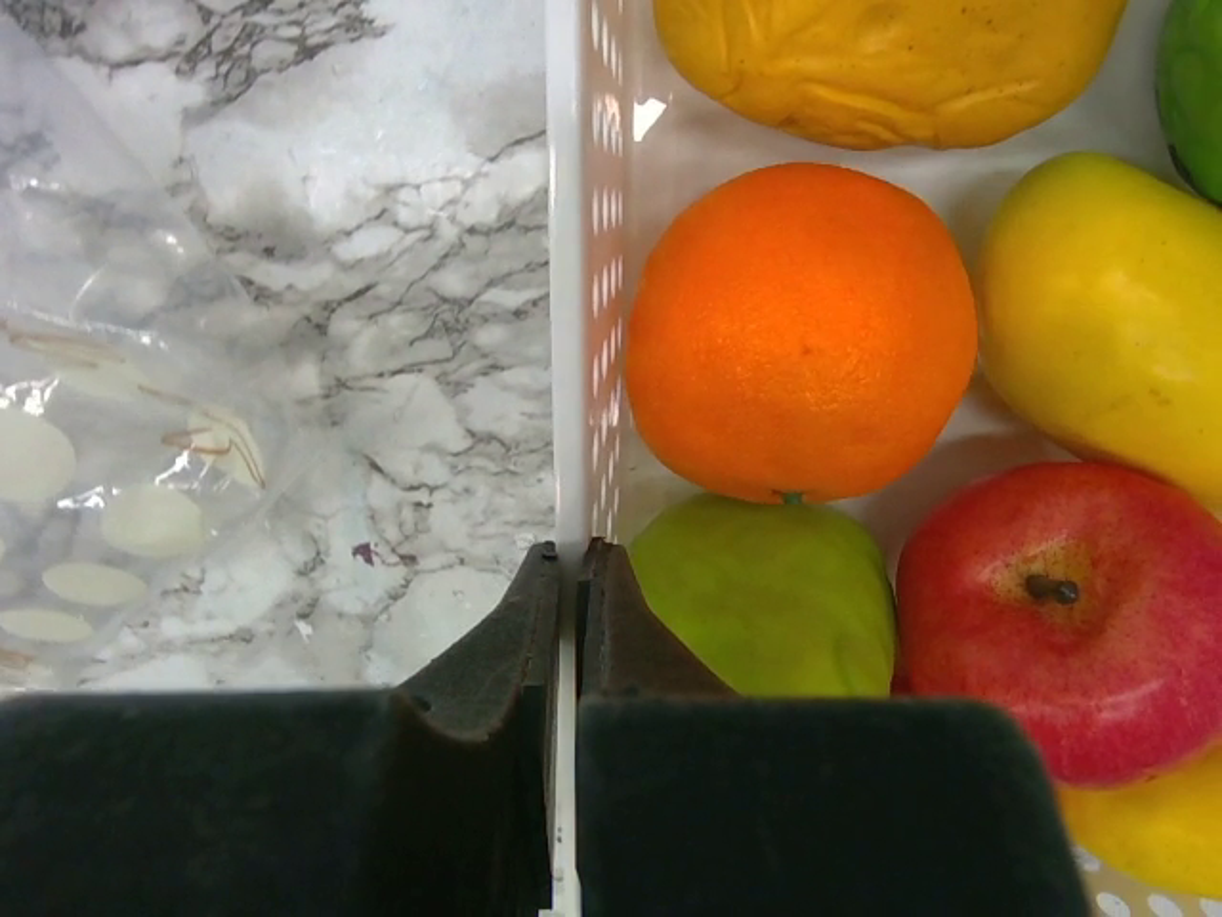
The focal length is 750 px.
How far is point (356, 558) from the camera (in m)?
0.28
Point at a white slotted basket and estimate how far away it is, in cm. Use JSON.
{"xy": [642, 144], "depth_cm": 18.2}
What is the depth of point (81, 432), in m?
0.21
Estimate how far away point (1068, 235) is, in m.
0.15
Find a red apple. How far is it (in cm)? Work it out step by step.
Pixel: (1058, 591)
Opposite edges: (1059, 463), (1059, 778)
Apparent size = 778 − 463 = 315 px
Actual size ≈ 6.6 cm
Distance from the camera = focal length × actual size / apparent size = 750 × 6.6 / 315 = 15.7 cm
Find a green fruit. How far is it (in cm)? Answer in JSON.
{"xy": [778, 597], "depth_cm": 16.2}
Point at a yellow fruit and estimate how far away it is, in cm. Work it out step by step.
Pixel: (860, 75)
Opposite edges: (680, 74), (1095, 74)
Apparent size = 1095 − 680 = 415 px
Actual size ≈ 7.9 cm
Distance from the camera = focal length × actual size / apparent size = 750 × 7.9 / 415 = 14.3 cm
